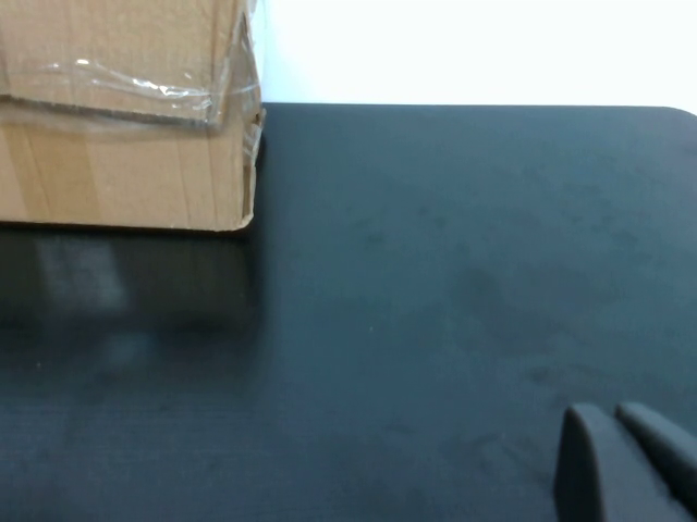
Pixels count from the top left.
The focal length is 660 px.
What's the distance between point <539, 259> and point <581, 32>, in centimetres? 28.1
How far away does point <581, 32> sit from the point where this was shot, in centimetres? 57.5
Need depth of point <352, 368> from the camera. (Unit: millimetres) 315
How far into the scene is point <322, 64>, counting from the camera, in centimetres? 57.6
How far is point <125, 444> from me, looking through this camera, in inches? 10.8
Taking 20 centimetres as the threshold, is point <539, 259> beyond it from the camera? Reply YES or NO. YES
